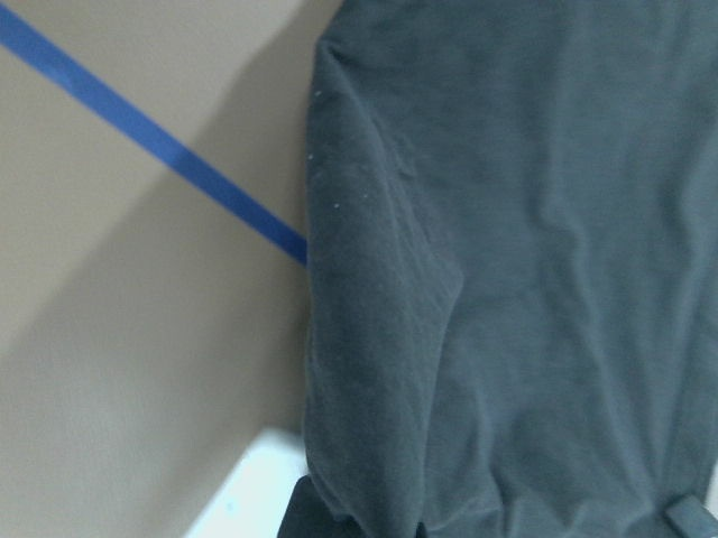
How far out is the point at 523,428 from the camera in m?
0.296

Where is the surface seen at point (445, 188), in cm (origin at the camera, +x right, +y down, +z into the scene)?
(4.1, -3.9, 24.6)

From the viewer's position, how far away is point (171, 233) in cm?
20.2

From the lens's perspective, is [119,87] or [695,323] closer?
[119,87]

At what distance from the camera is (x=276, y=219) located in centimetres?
21.8

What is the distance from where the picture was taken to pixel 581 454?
12.08 inches

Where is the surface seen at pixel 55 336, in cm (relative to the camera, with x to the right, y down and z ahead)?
(-11.4, 2.4, 19.5)

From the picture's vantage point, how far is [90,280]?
194mm

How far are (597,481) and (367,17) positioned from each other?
28.6 centimetres

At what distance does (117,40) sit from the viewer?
17.0 centimetres

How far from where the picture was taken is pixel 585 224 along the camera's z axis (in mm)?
280

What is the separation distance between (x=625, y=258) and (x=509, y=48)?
0.484 feet

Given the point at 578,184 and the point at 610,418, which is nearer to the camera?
the point at 578,184

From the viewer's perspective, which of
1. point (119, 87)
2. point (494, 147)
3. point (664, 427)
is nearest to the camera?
point (119, 87)

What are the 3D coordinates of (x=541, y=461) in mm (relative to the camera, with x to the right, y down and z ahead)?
(105, 110, 302)

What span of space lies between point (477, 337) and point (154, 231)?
0.538 feet

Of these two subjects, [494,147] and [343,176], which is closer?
[343,176]

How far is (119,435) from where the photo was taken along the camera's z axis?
22.0cm

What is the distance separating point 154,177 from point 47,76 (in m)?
0.045

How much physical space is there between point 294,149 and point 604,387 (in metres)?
0.230

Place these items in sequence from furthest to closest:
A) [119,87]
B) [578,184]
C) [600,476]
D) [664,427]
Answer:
[664,427] > [600,476] > [578,184] > [119,87]

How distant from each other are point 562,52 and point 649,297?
0.167 m

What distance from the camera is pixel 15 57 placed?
15.9cm
